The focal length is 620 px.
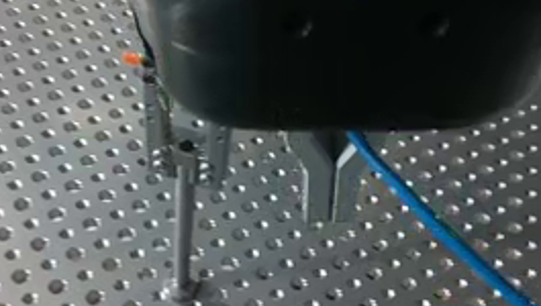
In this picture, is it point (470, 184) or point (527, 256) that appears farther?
point (470, 184)

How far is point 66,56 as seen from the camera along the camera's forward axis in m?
0.421

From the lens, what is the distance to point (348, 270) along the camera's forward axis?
34.8cm

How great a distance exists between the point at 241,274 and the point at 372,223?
0.283 feet

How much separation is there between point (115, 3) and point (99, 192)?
0.168 meters

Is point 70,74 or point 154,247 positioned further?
point 70,74

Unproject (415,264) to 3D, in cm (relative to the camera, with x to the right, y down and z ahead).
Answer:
(8.4, 6.5, 35.6)

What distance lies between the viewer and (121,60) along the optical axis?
425mm

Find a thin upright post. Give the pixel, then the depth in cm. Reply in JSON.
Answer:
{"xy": [182, 227], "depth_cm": 27.8}

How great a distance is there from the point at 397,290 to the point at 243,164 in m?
0.120

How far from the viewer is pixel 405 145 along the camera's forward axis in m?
0.409

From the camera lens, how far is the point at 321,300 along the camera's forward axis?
335 mm

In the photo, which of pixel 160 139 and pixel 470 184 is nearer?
pixel 160 139

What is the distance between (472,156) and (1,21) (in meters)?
0.332

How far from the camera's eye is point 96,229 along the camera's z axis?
0.346 metres

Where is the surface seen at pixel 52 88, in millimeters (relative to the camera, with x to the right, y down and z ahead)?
(-139, -41, 402)

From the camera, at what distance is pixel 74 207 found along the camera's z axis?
352 millimetres

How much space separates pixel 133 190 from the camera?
0.364 metres
